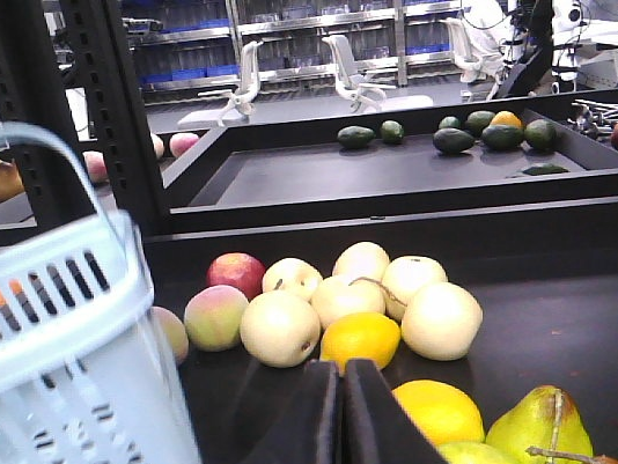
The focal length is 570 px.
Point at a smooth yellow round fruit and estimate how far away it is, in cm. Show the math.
Pixel: (360, 334)
Edges: (321, 343), (398, 343)
Size in pixels = 398 - 321 = 77 px
Actual size ≈ 8.0 cm
Distance from the camera = focal length × actual size / size in pixels = 570 × 8.0 / 77 = 59.2 cm
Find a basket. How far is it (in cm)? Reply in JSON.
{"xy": [82, 450], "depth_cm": 33.4}
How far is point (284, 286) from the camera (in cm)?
67.8
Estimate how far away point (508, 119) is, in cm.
137.9
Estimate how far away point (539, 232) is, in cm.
80.9
